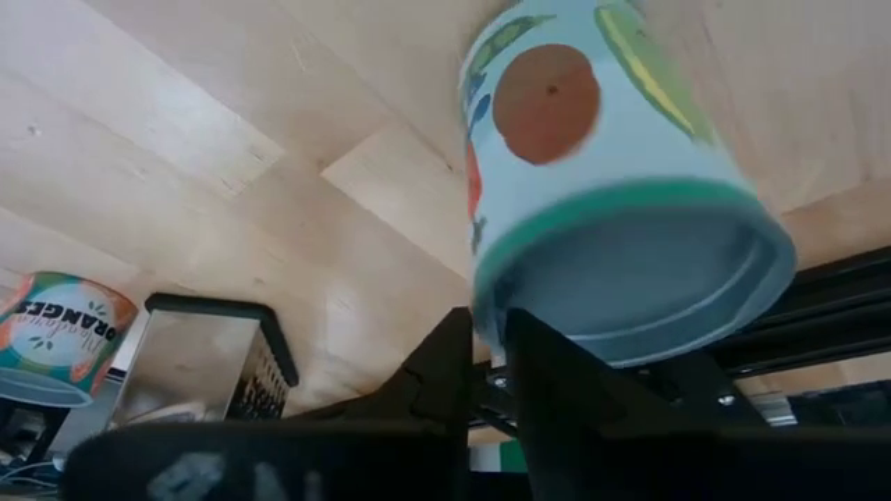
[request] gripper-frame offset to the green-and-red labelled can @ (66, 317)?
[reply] Left by 220 mm / down by 65 mm / forward by 122 mm.
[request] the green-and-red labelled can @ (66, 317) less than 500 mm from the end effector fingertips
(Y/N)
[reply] Y.
